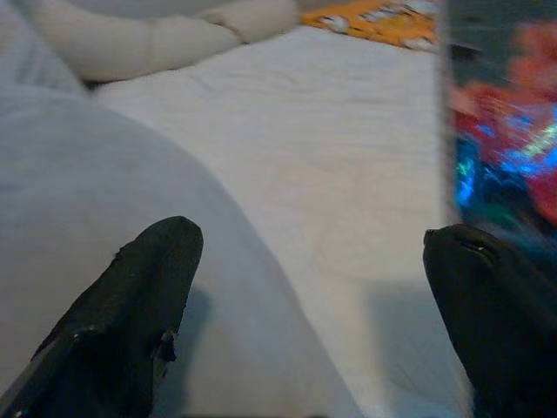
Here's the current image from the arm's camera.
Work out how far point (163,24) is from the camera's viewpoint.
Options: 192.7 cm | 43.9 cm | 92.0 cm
92.0 cm
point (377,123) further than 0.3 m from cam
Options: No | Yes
Yes
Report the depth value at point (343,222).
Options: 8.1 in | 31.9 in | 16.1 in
16.1 in
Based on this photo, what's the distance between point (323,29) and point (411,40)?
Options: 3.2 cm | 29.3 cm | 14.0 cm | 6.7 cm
29.3 cm
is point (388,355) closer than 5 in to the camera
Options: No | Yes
No
